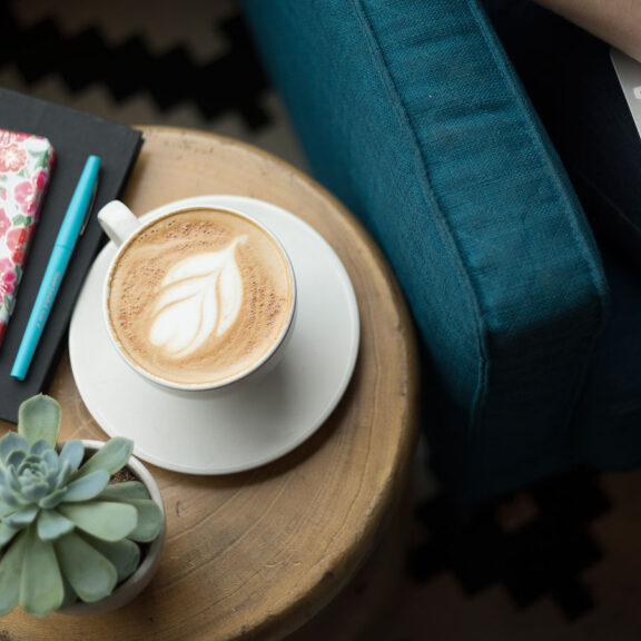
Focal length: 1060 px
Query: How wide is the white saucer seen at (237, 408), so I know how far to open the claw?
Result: 157 millimeters
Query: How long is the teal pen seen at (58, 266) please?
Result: 133 millimeters
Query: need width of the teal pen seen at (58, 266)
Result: 10 millimeters
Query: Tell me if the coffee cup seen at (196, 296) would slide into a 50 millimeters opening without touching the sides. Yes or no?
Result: No
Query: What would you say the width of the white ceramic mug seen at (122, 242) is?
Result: 102 millimeters
